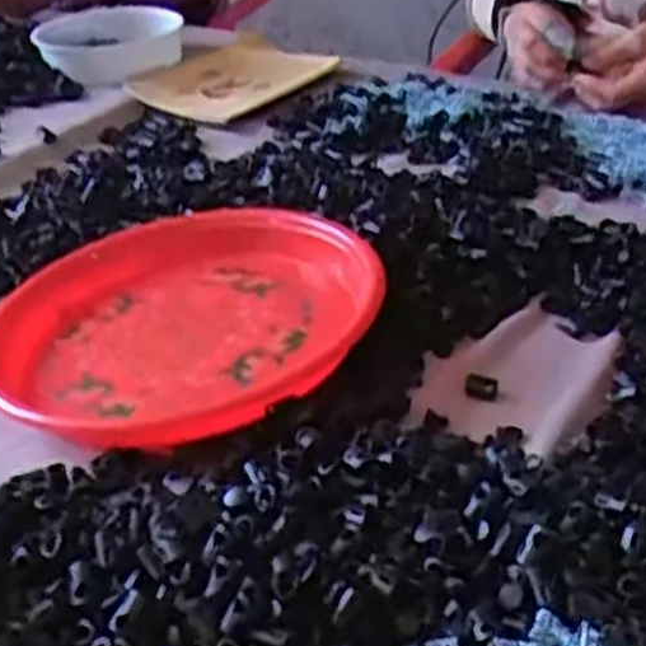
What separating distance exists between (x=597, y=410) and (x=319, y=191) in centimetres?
28.1

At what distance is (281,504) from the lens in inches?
19.29

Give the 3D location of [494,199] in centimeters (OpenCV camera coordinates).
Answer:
(14.1, -10.3, 82.7)

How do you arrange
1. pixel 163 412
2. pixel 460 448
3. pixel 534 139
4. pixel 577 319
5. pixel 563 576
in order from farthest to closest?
pixel 534 139, pixel 577 319, pixel 163 412, pixel 460 448, pixel 563 576

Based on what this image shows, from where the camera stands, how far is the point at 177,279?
715 millimetres

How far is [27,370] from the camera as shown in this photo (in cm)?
65.7

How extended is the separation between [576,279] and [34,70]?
2.172 ft

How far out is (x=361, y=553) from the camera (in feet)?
1.533

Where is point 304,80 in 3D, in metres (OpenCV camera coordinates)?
(-0.020, -0.263, 1.099)

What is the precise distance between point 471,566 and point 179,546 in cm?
13.4

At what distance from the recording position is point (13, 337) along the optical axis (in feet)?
2.173

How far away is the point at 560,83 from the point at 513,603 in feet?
2.253

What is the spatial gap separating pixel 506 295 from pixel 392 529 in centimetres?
25.2

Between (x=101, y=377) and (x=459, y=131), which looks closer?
(x=101, y=377)

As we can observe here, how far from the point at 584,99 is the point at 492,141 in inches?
5.49

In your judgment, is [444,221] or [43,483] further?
[444,221]

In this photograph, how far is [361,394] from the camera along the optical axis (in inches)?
23.19

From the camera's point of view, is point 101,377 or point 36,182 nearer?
point 101,377

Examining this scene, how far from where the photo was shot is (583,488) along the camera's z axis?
0.512 meters

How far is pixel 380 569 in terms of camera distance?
45.8cm

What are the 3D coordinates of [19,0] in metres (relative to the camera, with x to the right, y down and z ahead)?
(-0.376, -0.400, 1.278)

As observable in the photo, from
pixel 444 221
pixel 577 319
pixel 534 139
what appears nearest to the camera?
pixel 577 319

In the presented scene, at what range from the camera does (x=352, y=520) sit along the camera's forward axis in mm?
492
